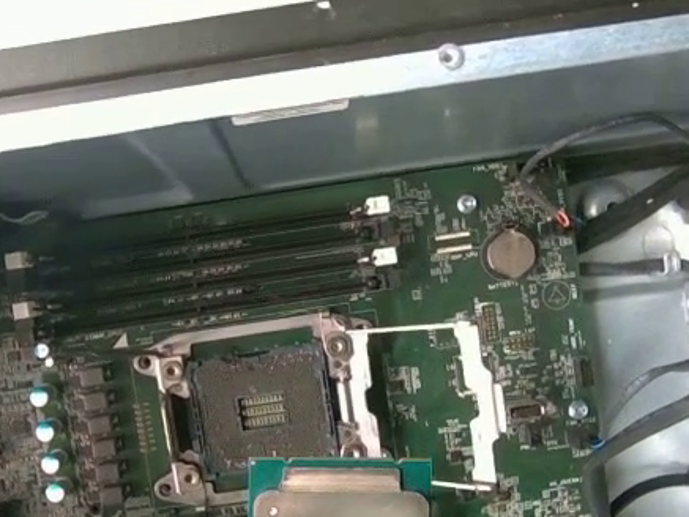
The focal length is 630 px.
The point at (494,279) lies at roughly 27.5cm from the camera.
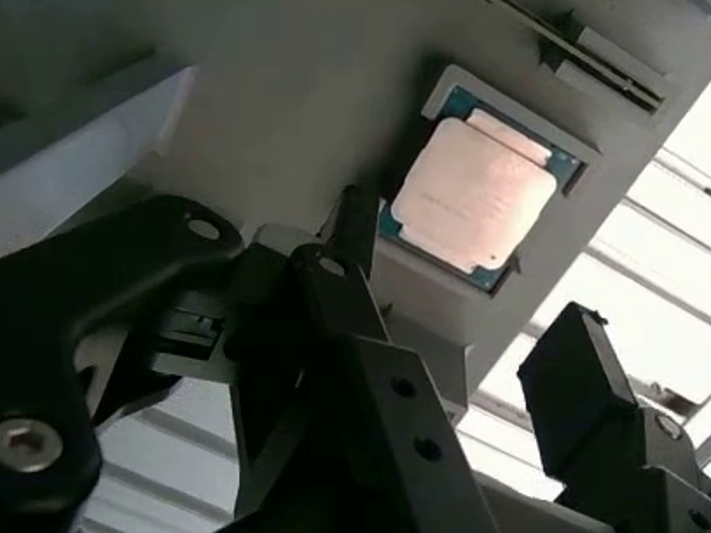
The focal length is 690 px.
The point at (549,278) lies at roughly 24.6cm from the camera.
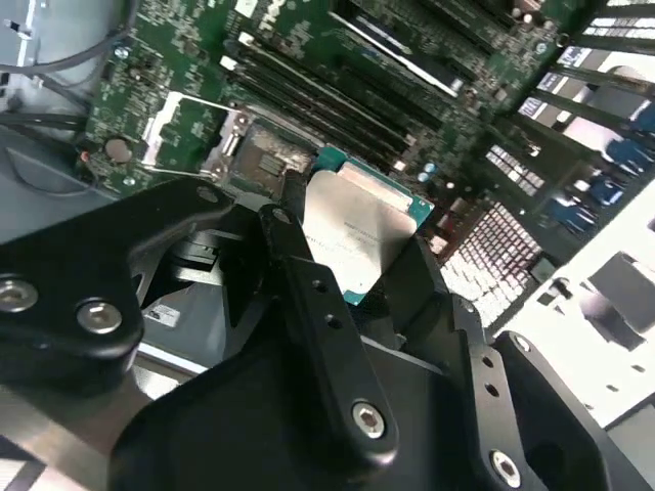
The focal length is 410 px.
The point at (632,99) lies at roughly 22.2cm from the camera.
